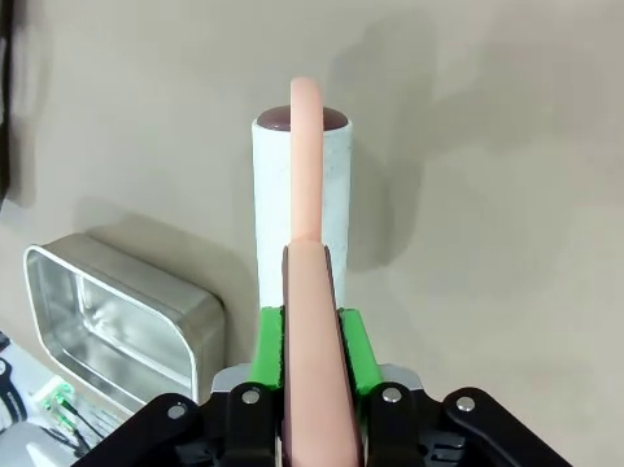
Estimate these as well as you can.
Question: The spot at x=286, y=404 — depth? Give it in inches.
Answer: 4.3

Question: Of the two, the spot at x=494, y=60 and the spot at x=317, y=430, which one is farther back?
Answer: spot at x=494, y=60

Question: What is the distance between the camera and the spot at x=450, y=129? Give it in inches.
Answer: 9.2

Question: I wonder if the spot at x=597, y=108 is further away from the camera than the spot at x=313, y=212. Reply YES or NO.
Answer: YES

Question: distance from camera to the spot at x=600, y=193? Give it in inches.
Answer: 8.3

